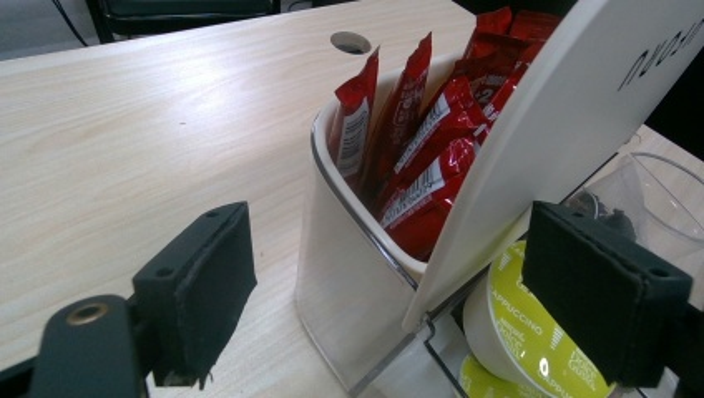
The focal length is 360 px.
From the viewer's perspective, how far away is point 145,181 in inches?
10.05

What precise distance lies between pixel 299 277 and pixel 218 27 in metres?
0.325

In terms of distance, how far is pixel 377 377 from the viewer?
0.154 metres

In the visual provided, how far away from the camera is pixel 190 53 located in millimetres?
353

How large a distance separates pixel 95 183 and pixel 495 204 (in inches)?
10.62

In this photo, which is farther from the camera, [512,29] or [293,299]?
[293,299]

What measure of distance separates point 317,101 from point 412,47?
17.7cm

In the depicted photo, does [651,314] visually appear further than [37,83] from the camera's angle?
No

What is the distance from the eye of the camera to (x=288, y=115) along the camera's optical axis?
12.87 inches

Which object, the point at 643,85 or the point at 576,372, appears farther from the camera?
the point at 576,372

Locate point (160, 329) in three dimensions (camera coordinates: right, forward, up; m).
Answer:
(-0.034, 0.064, -0.023)

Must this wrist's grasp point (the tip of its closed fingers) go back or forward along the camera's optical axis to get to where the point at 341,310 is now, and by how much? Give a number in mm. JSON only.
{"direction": "forward", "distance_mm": 37}

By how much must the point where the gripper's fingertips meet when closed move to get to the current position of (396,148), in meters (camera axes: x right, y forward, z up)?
(0.008, 0.031, 0.028)

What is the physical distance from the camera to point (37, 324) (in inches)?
7.46

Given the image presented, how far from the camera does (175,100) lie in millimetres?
310

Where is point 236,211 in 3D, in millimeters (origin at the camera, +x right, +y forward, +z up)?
(-30, 92, -3)

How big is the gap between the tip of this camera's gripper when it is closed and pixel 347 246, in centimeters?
1.5

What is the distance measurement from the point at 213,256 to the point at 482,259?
68 mm

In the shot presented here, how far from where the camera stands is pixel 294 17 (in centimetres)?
43.5

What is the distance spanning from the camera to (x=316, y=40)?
0.414 m

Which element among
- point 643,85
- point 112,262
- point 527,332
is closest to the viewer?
point 643,85

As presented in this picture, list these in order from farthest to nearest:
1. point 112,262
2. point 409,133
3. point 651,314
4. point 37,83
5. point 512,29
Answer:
point 37,83
point 112,262
point 512,29
point 409,133
point 651,314

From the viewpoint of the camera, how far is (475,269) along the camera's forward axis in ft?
0.321

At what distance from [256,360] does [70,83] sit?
0.278 metres

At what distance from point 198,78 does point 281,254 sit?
199mm

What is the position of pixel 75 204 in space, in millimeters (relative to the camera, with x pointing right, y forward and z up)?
(-181, 234, -4)

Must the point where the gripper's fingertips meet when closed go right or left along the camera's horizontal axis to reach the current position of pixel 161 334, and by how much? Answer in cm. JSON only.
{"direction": "left", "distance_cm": 4.4}
